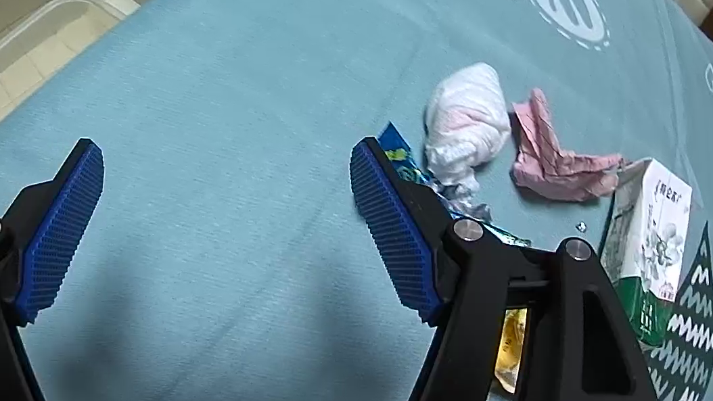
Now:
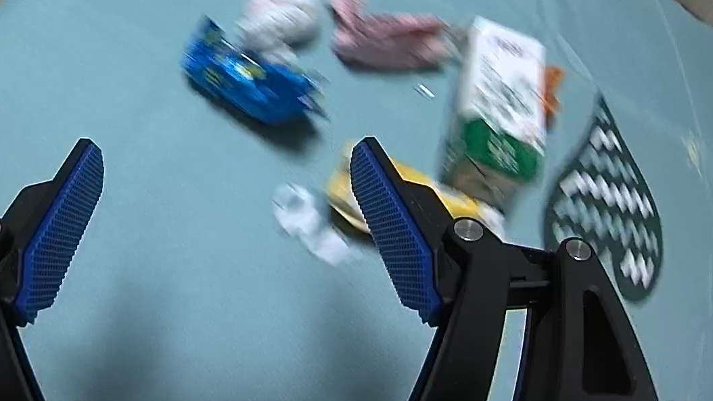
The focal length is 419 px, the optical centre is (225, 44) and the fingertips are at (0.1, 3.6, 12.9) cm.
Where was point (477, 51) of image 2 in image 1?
[645, 199]
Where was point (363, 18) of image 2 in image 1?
[561, 154]
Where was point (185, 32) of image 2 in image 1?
[353, 131]
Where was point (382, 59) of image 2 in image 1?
[558, 193]
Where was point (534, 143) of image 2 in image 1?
[666, 300]
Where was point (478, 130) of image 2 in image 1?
[634, 288]
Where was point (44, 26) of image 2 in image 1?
[167, 88]
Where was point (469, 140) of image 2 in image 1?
[621, 295]
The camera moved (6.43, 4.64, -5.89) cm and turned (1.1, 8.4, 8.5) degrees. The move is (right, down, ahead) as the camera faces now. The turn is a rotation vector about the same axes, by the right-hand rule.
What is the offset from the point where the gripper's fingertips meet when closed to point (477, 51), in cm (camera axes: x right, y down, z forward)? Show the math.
Same point in image 1: (645, 199)
Lens distortion: too large to triangulate
Estimated depth: about 21.2 cm
Right of the camera: about 14.8 cm
Down from the camera: about 0.4 cm
From the fingertips = (right, down, depth) - fingertips = (14.8, 0.4, 21.2) - (0.1, 3.6, 12.9) = (14.7, -3.2, 8.3) cm
Between the fingers? no
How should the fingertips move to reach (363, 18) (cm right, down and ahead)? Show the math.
Same point in image 1: (561, 154)
Lens distortion: too large to triangulate
Estimated depth: about 22.3 cm
Right of the camera: about 7.7 cm
Down from the camera: about -1.5 cm
From the fingertips = (right, down, depth) - fingertips = (7.7, -1.5, 22.3) - (0.1, 3.6, 12.9) = (7.6, -5.1, 9.4) cm
Between the fingers? no
